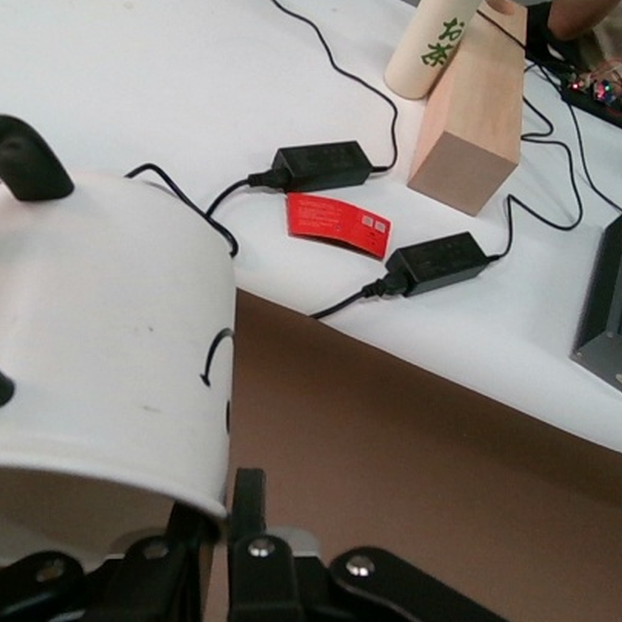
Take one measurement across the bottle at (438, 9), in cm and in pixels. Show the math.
Actual span ≈ 6.3 cm
Opposite edges: (421, 0), (466, 24)
Span in the image = √((466 − 421)² + (24 − 0)²) = 51 px
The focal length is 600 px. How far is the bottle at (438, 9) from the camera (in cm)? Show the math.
Depth = focal length × actual span / span in the image = 600 × 6.3 / 51 = 74.1 cm
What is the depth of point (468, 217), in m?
0.72
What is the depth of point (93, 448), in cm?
10.8
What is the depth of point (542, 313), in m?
0.66
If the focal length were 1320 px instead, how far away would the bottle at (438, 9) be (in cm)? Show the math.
Depth = focal length × actual span / span in the image = 1320 × 6.3 / 51 = 163.1 cm
